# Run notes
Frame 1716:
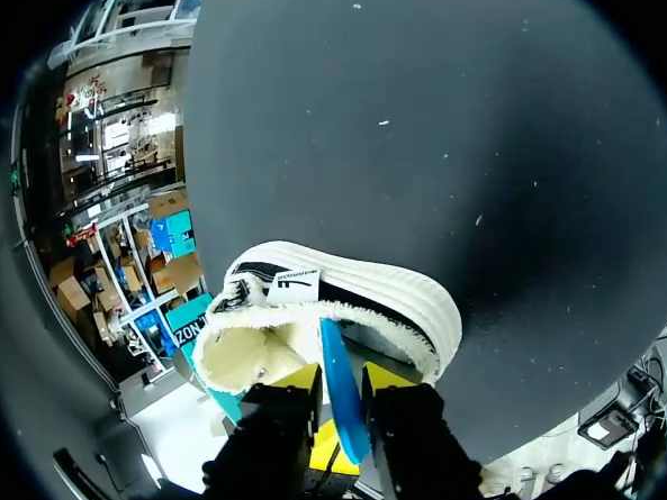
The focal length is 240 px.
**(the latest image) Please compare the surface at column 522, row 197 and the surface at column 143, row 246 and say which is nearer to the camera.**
the surface at column 522, row 197

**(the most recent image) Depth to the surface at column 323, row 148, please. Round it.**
16cm

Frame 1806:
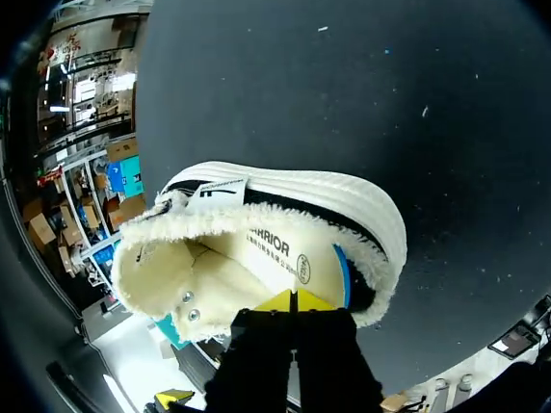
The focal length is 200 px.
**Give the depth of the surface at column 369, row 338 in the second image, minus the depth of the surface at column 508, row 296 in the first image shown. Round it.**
4cm

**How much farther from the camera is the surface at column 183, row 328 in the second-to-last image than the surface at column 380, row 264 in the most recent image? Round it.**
39cm

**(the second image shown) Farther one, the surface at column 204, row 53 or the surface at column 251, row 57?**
the surface at column 204, row 53

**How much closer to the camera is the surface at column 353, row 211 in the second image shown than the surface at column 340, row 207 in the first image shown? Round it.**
9cm

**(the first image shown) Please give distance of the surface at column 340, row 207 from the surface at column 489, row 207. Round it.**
10cm

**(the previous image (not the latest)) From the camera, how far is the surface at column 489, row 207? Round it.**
10cm

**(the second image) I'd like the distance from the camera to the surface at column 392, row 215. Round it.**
9cm

